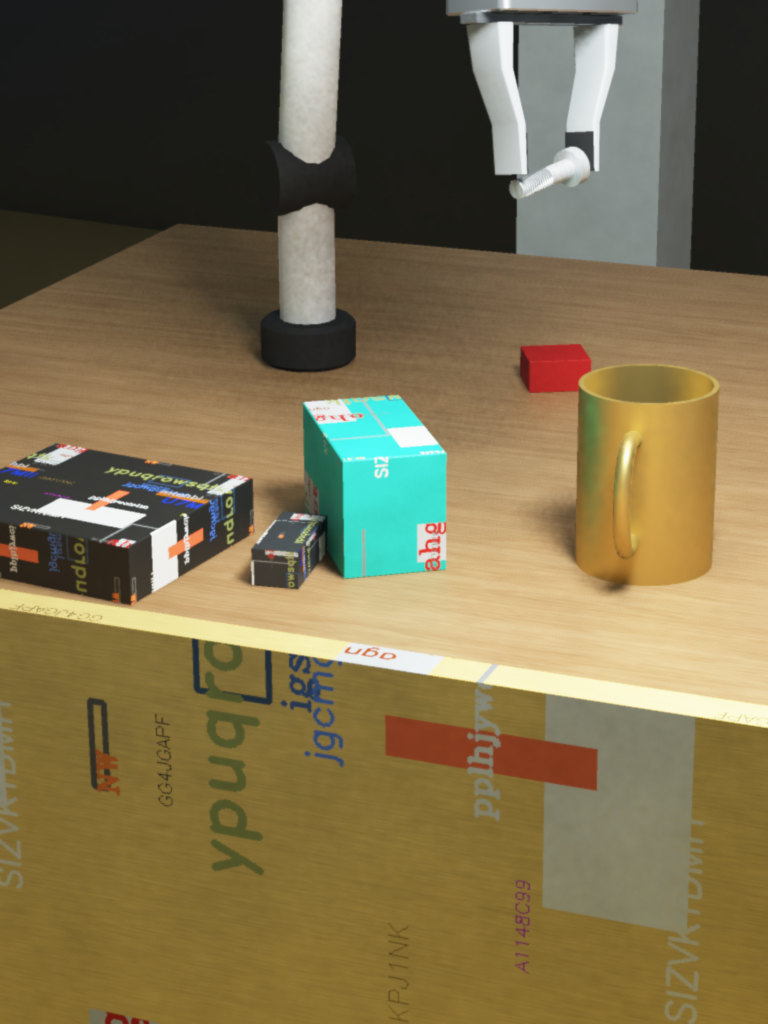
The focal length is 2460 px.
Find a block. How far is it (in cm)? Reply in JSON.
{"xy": [553, 367], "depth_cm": 182.0}
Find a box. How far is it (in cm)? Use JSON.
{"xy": [289, 550], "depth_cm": 145.1}
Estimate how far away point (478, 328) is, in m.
1.993
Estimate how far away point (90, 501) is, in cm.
149.6
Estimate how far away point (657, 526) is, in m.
1.447
